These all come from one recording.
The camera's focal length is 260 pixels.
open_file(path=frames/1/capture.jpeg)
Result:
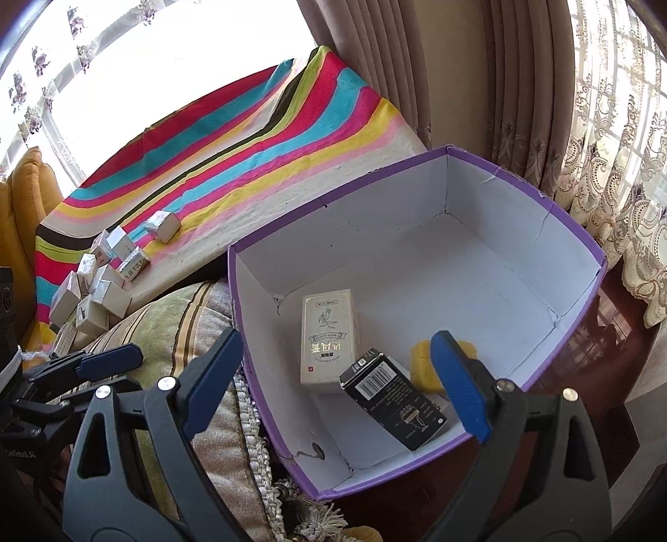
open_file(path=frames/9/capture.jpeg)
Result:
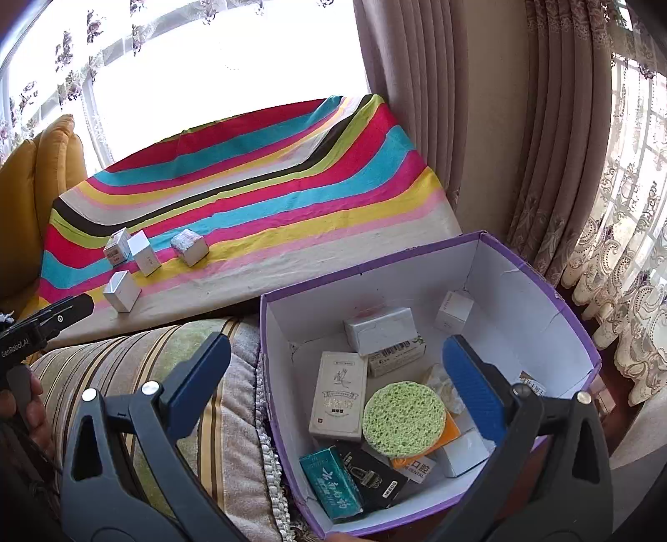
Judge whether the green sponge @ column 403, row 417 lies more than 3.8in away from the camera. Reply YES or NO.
YES
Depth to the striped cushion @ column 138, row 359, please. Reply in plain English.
6.5in, roughly.
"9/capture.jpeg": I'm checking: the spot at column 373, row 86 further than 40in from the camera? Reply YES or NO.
NO
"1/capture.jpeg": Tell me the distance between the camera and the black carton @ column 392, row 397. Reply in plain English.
That's 6.2in.
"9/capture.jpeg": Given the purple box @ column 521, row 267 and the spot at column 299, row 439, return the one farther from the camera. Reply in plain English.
Looks like the purple box @ column 521, row 267.
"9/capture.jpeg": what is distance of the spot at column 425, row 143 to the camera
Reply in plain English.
21.5in.
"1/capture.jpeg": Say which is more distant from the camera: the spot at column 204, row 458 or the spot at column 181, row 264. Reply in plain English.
The spot at column 181, row 264.
